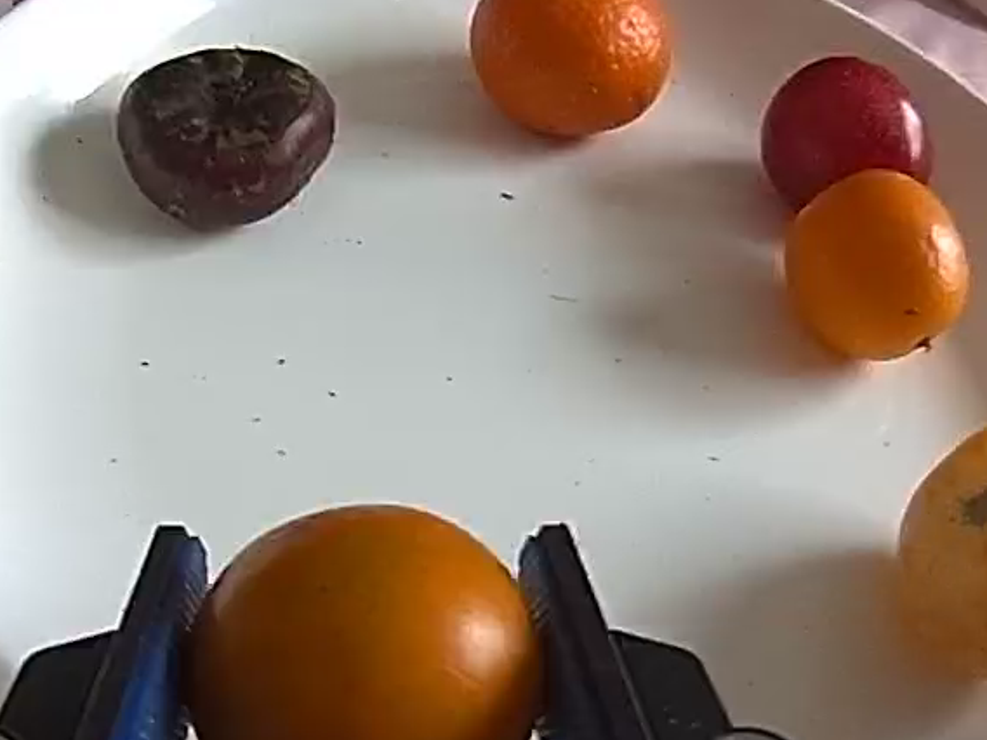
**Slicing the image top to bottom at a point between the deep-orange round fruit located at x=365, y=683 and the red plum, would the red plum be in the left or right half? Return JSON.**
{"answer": "right"}

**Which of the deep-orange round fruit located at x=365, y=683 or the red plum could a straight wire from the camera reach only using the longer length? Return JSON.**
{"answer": "the red plum"}

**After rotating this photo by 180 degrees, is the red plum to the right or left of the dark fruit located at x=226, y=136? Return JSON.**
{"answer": "left"}

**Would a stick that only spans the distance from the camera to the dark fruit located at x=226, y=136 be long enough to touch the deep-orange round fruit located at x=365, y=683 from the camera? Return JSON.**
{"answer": "yes"}

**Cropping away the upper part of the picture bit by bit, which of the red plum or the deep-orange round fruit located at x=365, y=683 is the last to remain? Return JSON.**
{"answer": "the deep-orange round fruit"}

